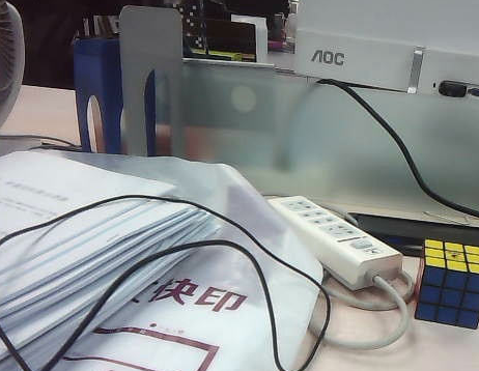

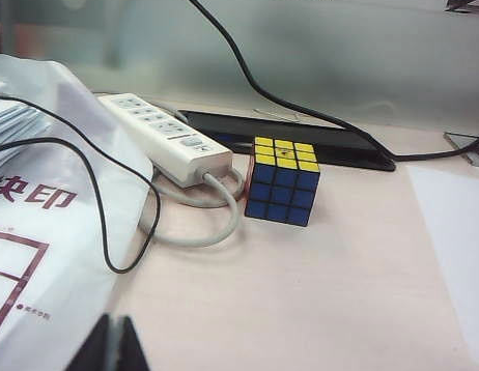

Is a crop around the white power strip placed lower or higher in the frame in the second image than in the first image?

higher

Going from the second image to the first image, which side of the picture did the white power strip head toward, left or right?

right

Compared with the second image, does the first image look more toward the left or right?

left

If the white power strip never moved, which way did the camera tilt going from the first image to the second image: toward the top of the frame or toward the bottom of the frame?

toward the bottom of the frame

